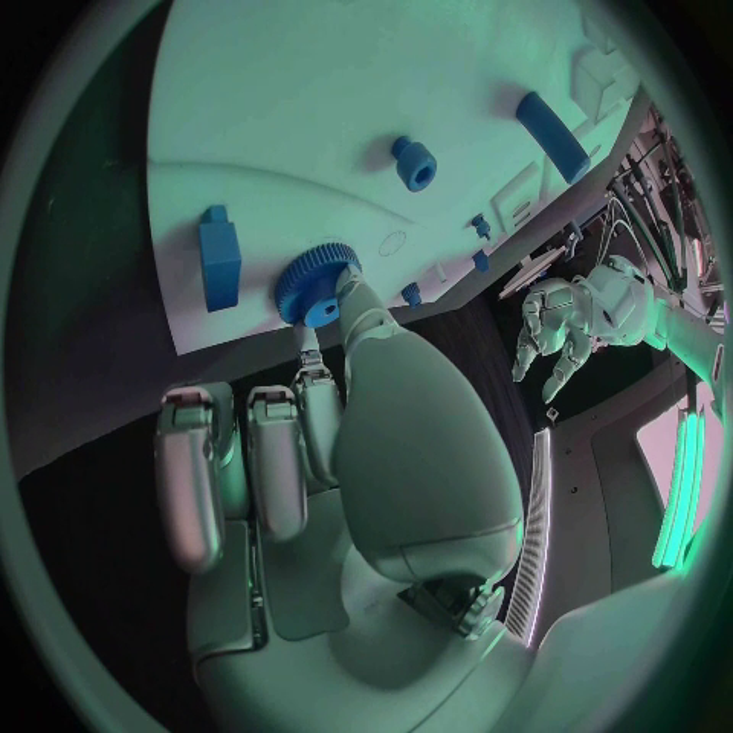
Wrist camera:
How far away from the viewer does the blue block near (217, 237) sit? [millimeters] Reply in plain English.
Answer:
The camera is separated from the blue block near (217, 237) by 52 millimeters.
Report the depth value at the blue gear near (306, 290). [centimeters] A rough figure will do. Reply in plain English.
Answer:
From where the picture was taken, the blue gear near (306, 290) is about 11 centimeters away.
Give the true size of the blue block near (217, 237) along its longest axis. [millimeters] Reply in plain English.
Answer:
Taking its longest dimension, the blue block near (217, 237) measures about 30 millimeters.
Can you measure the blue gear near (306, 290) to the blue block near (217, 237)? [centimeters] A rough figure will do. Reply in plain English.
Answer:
Going straight from the blue gear near (306, 290) to the blue block near (217, 237) covers 6 centimeters.
